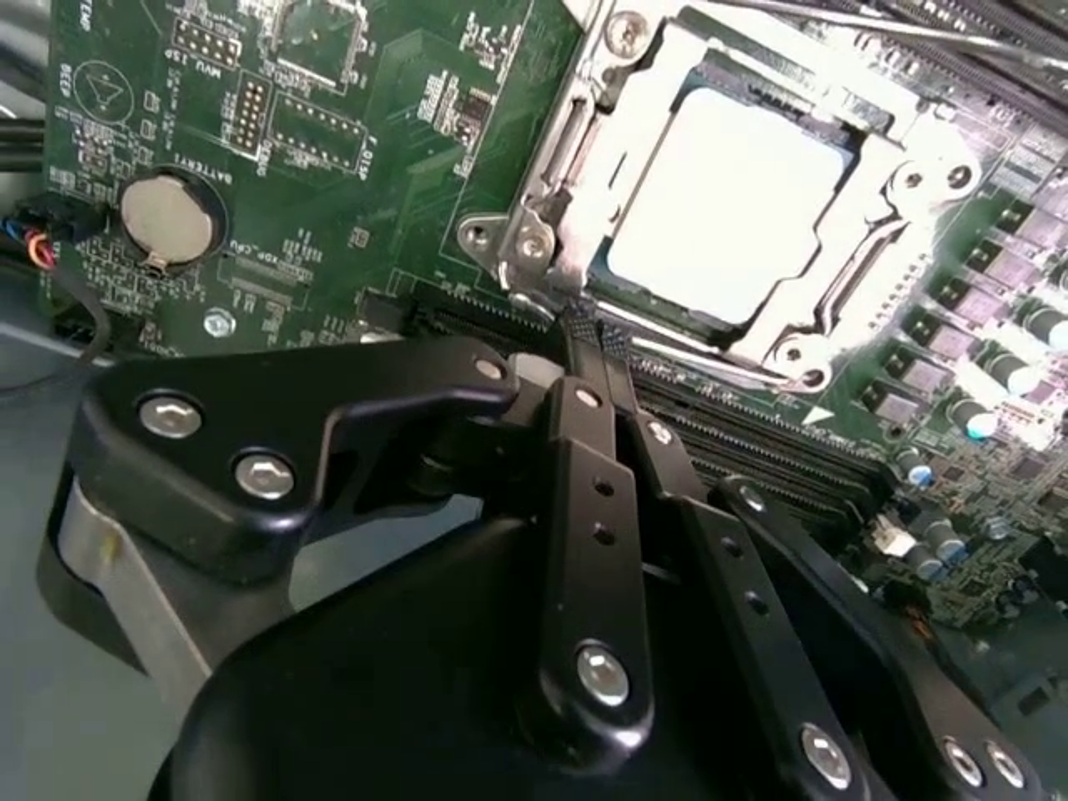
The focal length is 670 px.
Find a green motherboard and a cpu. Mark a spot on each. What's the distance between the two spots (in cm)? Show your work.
Green motherboard: at (336, 186), depth ≈ 14.9 cm
Cpu: at (735, 207), depth ≈ 14.3 cm
Offset in the image plane ≈ 8.9 cm
Depth offset = 14.9 - 14.3 = 0.6 cm
Straight-line distance = sqrt(offset in the image plane^2 + depth offset^2) = sqrt(8.9^2 + 0.6^2) = 8.9 cm
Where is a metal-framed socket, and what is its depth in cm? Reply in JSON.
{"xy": [551, 219], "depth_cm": 14.8}
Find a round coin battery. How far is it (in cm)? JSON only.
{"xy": [169, 219], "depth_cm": 14.7}
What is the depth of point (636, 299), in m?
0.158
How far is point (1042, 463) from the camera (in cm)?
18.6
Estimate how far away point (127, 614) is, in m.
0.070
